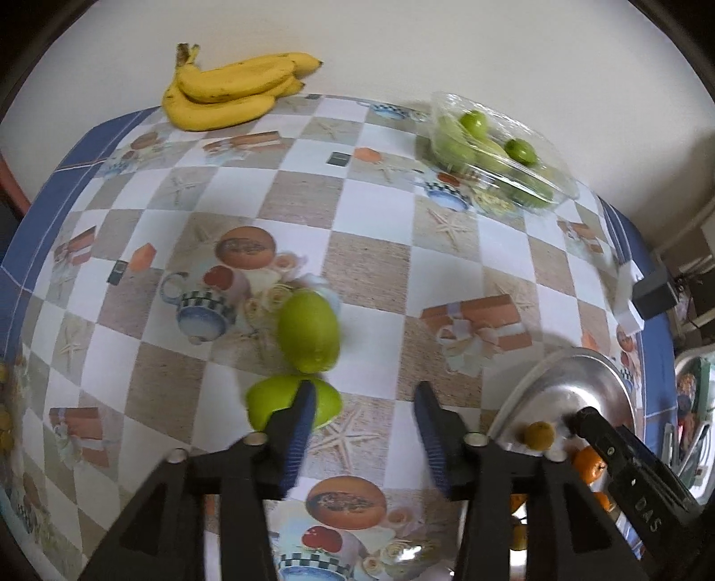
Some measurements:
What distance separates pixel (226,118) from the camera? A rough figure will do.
Around 24 centimetres.
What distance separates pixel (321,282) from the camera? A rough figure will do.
Around 20 centimetres.
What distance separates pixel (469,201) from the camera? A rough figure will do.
Around 25 centimetres.
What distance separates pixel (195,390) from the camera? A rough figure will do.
Around 16 centimetres.
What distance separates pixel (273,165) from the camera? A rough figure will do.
Around 24 centimetres.
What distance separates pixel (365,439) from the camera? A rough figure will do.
Around 17 centimetres.
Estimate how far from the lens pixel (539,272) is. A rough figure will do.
Around 24 centimetres.
